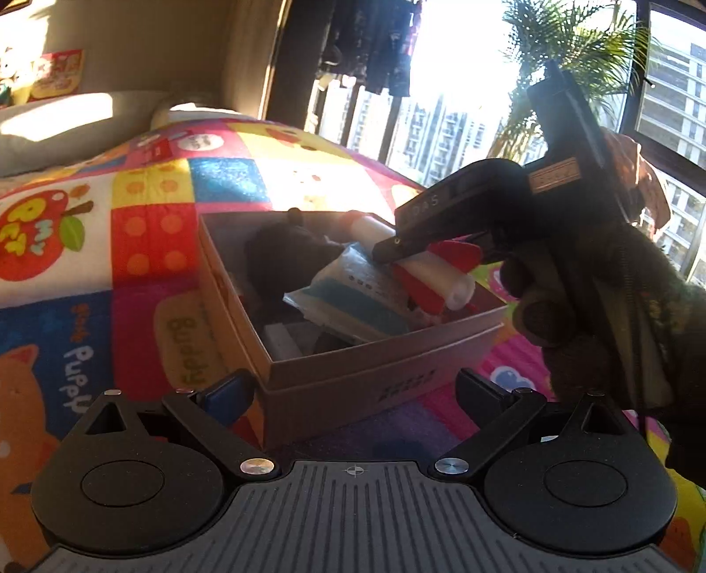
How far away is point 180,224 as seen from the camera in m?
0.313

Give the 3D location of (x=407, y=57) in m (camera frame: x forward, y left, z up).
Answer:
(1.674, -0.333, 1.460)

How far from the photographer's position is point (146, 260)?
28.2 centimetres

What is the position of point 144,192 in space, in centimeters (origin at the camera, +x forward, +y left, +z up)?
(30.0, 23.3, 10.9)

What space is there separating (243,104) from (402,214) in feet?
3.354

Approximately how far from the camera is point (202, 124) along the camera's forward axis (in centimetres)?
50.9

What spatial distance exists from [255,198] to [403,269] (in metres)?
0.240

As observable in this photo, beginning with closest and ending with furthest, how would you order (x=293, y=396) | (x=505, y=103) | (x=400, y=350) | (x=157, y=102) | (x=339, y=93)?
(x=293, y=396) < (x=400, y=350) < (x=157, y=102) < (x=505, y=103) < (x=339, y=93)

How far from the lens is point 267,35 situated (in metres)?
0.810

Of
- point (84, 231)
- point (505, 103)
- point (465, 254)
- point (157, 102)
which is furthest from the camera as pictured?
point (505, 103)

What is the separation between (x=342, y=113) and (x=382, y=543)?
3922 mm

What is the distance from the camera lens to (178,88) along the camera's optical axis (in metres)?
1.058

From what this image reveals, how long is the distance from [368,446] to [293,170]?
390 millimetres

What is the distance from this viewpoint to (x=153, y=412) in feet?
0.262

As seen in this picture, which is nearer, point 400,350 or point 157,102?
point 400,350

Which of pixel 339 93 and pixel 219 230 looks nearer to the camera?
pixel 219 230

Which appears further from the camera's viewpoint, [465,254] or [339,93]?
[339,93]

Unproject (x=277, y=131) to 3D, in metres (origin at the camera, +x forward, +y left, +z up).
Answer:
(0.554, 0.144, 0.298)

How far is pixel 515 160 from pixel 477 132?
0.697 m

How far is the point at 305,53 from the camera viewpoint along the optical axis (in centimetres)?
106.6

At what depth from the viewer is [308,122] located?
1.356 meters

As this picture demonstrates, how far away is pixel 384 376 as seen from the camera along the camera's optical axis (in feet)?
0.601

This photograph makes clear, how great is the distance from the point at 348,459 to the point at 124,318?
207 millimetres
